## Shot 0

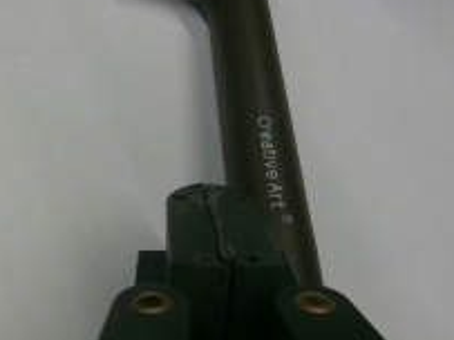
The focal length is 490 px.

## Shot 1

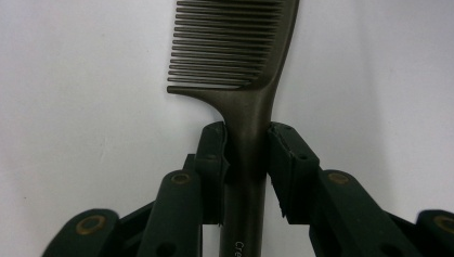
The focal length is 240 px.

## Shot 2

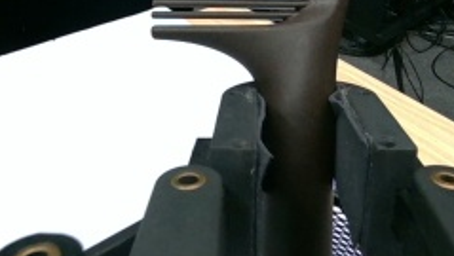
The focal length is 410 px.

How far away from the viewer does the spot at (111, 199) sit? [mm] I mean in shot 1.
The depth is 110 millimeters.
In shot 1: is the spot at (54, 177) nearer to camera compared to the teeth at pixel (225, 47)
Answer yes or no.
No
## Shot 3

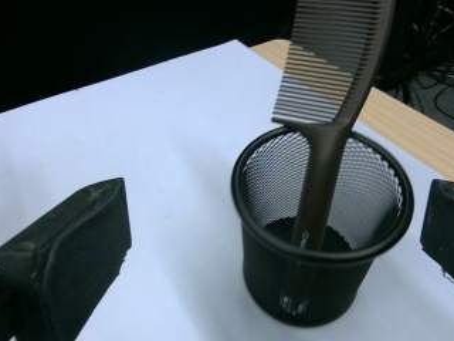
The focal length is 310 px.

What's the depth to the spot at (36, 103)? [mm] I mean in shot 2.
About 331 millimeters from the camera.
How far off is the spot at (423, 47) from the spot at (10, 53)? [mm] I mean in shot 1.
I'd say 189 millimeters.
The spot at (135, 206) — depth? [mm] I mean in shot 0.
Close to 124 millimeters.
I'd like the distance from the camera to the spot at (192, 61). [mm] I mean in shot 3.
446 millimeters or so.
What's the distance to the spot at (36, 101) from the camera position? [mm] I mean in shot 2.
I'd say 333 millimeters.
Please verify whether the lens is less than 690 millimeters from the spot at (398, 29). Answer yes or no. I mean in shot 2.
No
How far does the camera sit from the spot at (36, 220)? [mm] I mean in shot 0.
116 millimeters from the camera.
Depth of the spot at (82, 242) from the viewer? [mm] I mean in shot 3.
68 millimeters.
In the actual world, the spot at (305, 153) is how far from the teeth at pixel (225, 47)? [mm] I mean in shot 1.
They're about 47 millimeters apart.
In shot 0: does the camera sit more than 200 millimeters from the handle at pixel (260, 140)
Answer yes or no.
No
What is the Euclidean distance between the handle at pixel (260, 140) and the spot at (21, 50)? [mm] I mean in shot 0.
79 millimeters
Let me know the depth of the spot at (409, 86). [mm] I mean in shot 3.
Approximately 1457 millimeters.
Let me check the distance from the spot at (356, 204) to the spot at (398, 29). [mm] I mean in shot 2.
About 1589 millimeters.
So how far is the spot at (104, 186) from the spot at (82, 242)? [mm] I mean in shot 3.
Best guess: 19 millimeters.
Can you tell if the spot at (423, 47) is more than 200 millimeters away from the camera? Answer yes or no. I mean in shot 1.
No
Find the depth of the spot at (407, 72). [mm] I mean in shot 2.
1431 millimeters.
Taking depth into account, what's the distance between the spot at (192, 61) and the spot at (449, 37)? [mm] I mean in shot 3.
It comes to 1656 millimeters.
